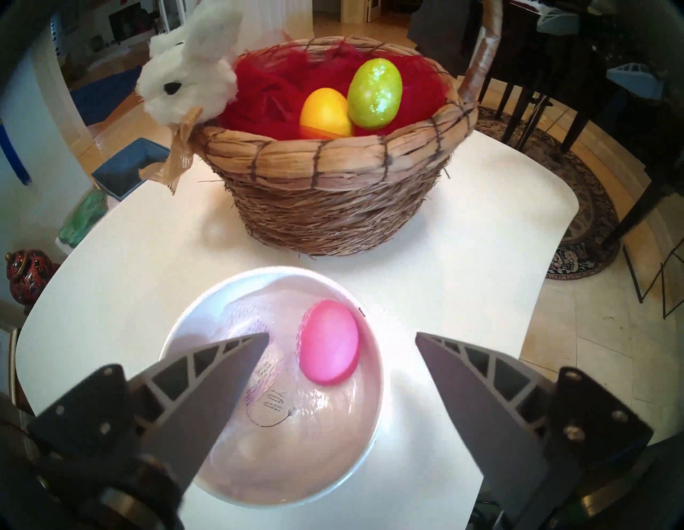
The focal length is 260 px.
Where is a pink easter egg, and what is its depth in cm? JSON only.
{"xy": [329, 347], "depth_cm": 15.0}
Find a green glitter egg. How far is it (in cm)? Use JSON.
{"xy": [373, 92], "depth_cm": 14.9}
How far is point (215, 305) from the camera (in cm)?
17.0
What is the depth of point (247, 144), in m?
0.14
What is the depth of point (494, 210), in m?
0.29
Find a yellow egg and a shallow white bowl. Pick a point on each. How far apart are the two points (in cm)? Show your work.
Yellow egg: pixel (325, 114), depth ≈ 16.5 cm
Shallow white bowl: pixel (181, 324), depth ≈ 15.5 cm
Gap across the image ≈ 16.4 cm
Depth gap = 16.5 - 15.5 = 1.0 cm
Total distance = sqrt(gap across the image^2 + depth gap^2) = sqrt(16.4^2 + 1.0^2) = 16.4 cm
